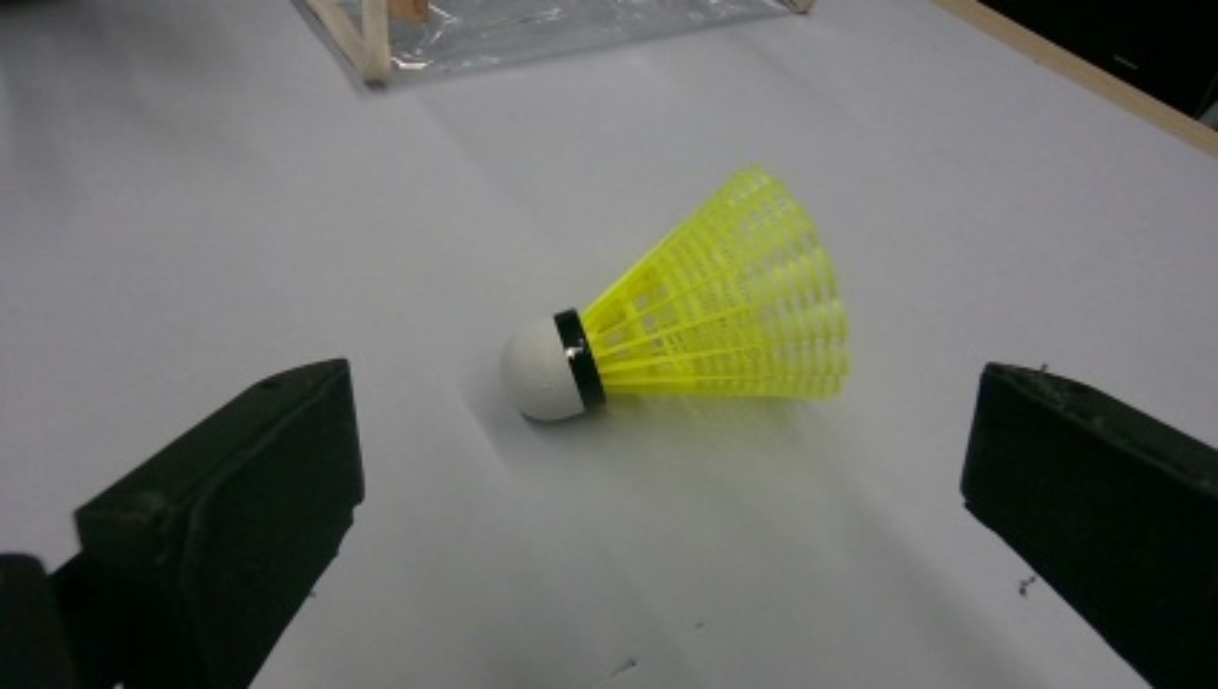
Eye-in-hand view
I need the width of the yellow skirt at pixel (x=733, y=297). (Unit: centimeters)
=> ~5.3 centimeters
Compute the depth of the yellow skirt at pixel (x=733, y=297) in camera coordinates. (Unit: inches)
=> ~5.6 inches
